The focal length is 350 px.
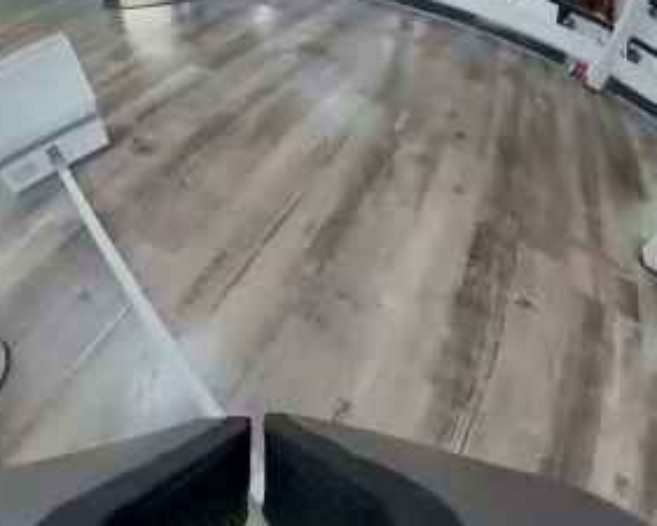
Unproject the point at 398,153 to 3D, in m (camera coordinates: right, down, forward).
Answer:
(0.150, -0.226, 0.722)

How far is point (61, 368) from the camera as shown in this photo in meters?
0.382

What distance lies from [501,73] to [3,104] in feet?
4.466

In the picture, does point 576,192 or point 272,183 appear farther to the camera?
point 576,192

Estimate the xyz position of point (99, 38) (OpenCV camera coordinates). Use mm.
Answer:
(-752, -770, 899)

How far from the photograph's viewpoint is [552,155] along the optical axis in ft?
2.719

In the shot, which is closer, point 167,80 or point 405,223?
point 405,223

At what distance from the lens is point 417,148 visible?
0.744 meters

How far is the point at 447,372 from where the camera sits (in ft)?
1.578

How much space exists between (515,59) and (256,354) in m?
1.380

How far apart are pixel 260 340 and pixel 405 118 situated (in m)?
0.626

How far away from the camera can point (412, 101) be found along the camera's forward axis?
2.800 ft

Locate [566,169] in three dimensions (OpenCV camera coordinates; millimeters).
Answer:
(600, -220, 808)

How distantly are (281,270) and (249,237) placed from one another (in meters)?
0.079

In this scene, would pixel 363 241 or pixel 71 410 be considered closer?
pixel 71 410

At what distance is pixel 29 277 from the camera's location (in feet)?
1.436

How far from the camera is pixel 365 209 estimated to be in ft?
2.032

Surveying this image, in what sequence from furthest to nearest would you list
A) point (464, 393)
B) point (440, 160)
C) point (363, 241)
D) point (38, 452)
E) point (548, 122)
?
point (548, 122) > point (440, 160) > point (363, 241) > point (464, 393) > point (38, 452)

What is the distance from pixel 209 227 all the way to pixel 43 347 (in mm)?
313

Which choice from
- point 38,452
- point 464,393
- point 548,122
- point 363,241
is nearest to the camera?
point 38,452

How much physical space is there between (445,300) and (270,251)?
0.920ft

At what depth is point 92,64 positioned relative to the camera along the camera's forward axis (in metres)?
0.798

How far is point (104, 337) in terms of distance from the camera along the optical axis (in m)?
0.418
